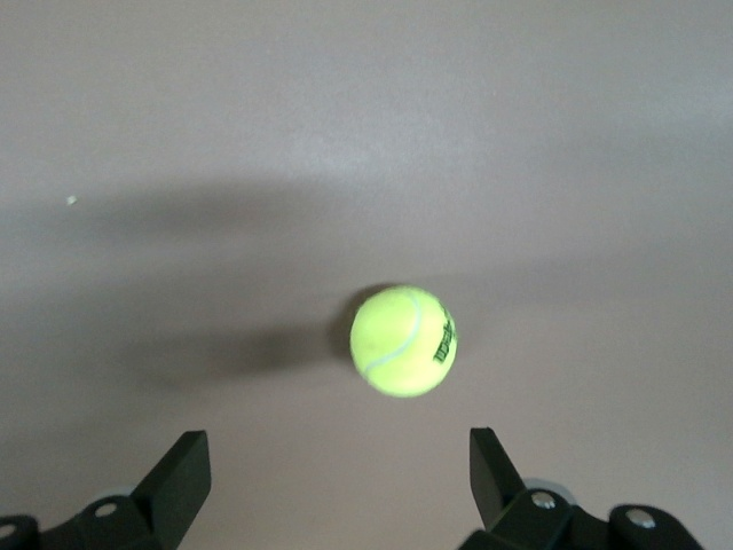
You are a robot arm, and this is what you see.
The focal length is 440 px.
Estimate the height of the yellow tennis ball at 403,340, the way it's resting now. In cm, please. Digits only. 6.0
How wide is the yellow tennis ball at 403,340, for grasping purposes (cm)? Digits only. 6.5
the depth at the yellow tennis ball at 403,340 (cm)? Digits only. 25.8
